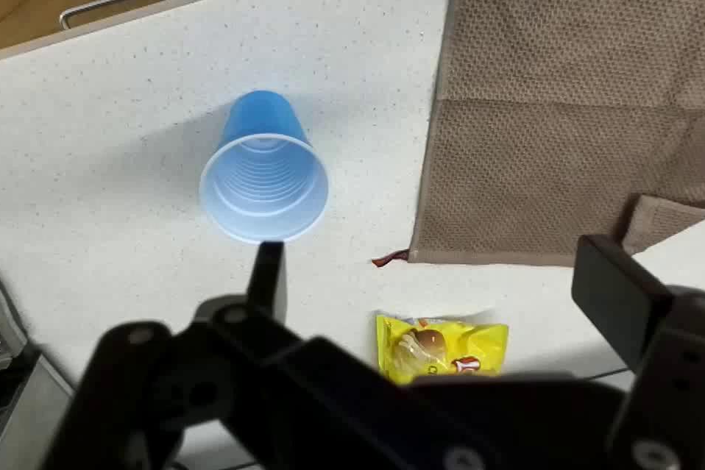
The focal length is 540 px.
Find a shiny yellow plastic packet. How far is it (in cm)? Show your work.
Position in the image: (424, 346)
Edges: (378, 348), (503, 357)
Size in the image = √((503 − 378)² + (357 − 348)²) = 125 px
Actual size ≈ 14.8 cm
Distance from the camera = focal length × actual size / size in the image = 540 × 14.8 / 125 = 63.9 cm
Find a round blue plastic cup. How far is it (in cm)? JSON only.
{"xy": [263, 178], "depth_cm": 43.3}
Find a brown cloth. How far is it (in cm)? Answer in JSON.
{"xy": [617, 62], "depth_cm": 47.6}
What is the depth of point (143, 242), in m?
0.54
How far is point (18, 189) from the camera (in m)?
0.49
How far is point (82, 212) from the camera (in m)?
0.51
